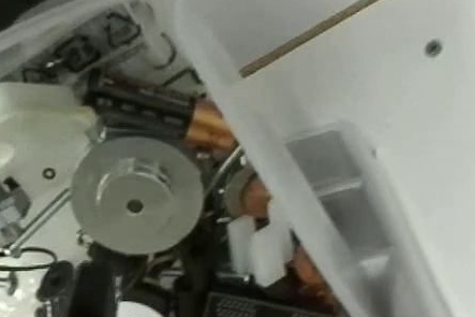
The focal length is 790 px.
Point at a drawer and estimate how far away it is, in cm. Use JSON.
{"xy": [302, 214], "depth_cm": 22.5}
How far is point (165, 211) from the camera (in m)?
0.253
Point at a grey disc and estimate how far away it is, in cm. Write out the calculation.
Position in the image: (136, 197)
Endpoints: (74, 176), (200, 214)
Size in the image = √((200 - 74)² + (214 - 176)²) = 132 px
Physical size ≈ 4.2 cm
Distance = focal length × physical size / size in the image = 790 × 4.2 / 132 = 25.1 cm
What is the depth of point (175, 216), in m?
0.258
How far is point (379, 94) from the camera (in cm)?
36.8
